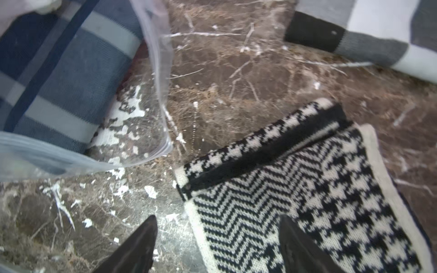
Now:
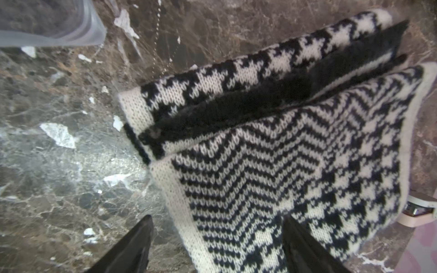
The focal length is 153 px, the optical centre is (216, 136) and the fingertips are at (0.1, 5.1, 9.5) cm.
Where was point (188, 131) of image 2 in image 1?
[203, 185]
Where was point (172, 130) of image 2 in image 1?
[195, 185]
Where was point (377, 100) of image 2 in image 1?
[324, 156]
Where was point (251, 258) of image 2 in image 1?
out of view
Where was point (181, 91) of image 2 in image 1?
[201, 165]
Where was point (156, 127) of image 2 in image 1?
[188, 184]
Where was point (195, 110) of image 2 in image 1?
[206, 174]
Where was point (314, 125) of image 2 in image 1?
[271, 176]
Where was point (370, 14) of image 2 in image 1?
[312, 103]
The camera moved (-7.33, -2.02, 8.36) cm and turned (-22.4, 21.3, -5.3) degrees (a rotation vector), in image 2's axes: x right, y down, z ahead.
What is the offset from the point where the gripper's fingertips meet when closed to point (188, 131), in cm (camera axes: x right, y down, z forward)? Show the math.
Match in image 1: (203, 185)
Lens distortion: small
Corrected for the turn = (203, 185) rotated by (22.4, -21.3, 5.3) degrees = (140, 121)
Disparity in x = 140 − 188 = -48 px
Pixels from centre = 140 − 216 = -76 px
Depth = (focal length × move right − pixels from centre × move ahead) / disparity = (153 × (-7.33) − (-76) × 8.36) / (-48) = (-1121.49 − (-635.36)) / (-48) = -486.13 / (-48) = 10.1 cm
Right of the camera = (x − centre x) × depth / focal length = (188 − 216) × 10.1 / 153 = -1.8 cm
Down from the camera = (y − centre y) × depth / focal length = (131 − 136) × 10.1 / 153 = -0.3 cm
From the fingertips = (right, down, depth) − fingertips = (-1.8, -0.3, 10.1) − (0.1, 5.1, 9.5) = (-1.9, -5.4, 0.6) cm
Between the fingers? no
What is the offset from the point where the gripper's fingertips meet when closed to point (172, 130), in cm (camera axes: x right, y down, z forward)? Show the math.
Match in image 1: (195, 185)
Lens distortion: small
Corrected for the turn = (195, 185) rotated by (22.4, -21.3, 5.3) degrees = (131, 120)
Disparity in x = 131 − 172 = -41 px
Pixels from centre = 131 − 216 = -85 px
Depth = (focal length × move right − pixels from centre × move ahead) / disparity = (153 × (-7.33) − (-85) × 8.36) / (-41) = (-1121.49 − (-710.6)) / (-41) = -410.89 / (-41) = 10.0 cm
Right of the camera = (x − centre x) × depth / focal length = (172 − 216) × 10.0 / 153 = -2.9 cm
Down from the camera = (y − centre y) × depth / focal length = (130 − 136) × 10.0 / 153 = -0.4 cm
From the fingertips = (right, down, depth) − fingertips = (-2.9, -0.4, 10.0) − (0.1, 5.1, 9.5) = (-3.0, -5.5, 0.5) cm
Between the fingers? no
